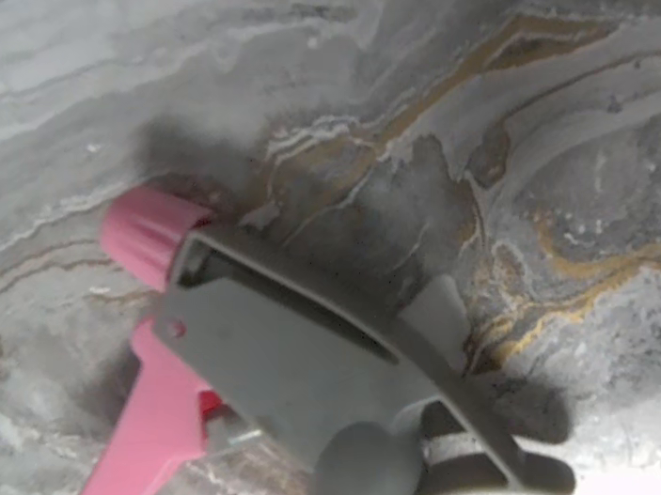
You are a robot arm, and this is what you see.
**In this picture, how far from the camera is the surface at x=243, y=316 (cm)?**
Approximately 11.4 centimeters.

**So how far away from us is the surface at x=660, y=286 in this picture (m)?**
0.099 meters from the camera.

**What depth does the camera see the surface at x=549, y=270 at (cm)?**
It's about 10.6 centimeters away.

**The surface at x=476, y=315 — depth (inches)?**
4.5 inches.

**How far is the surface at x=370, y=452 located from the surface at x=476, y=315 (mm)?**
Straight line: 29 millimeters.

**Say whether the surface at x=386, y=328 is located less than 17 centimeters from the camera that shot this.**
Yep.

